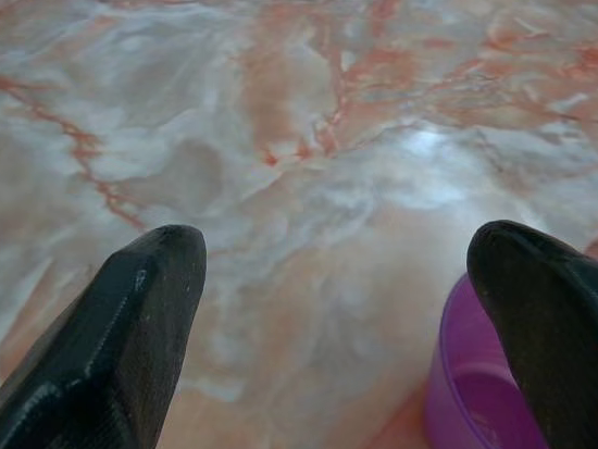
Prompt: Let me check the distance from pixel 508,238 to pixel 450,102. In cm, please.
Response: 27 cm.

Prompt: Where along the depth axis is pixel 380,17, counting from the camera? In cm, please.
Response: 42 cm.

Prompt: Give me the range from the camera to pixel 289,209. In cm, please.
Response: 27 cm.

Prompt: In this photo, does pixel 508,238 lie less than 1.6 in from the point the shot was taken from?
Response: Nope.

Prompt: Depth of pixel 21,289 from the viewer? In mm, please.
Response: 248 mm.

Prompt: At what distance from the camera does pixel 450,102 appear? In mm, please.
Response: 329 mm.

